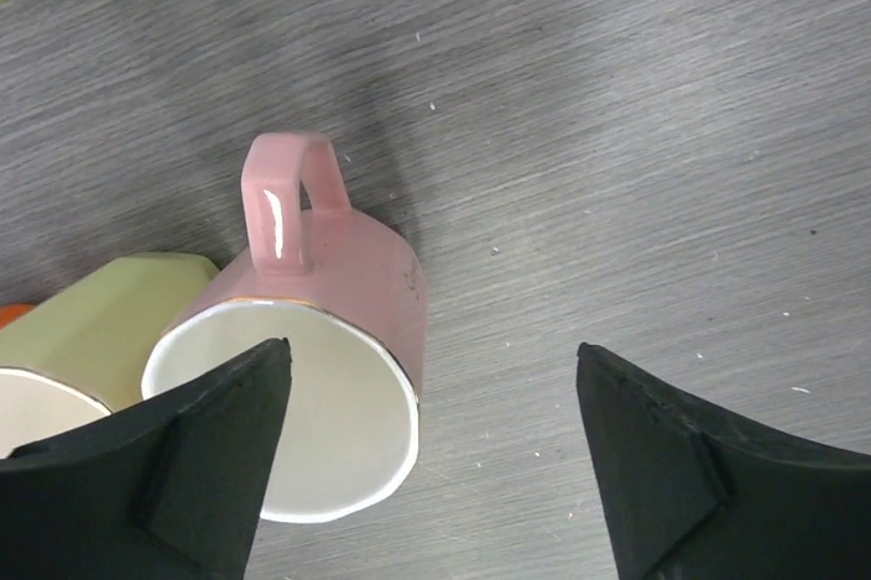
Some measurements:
pointing line of jaws within 2 centimetres of the pink ceramic mug at (323, 286)
No.

How far should the hand move laterally to line up with the yellow mug at (46, 376)? I need it in cm. No need to be exact. Positive means right.
-11

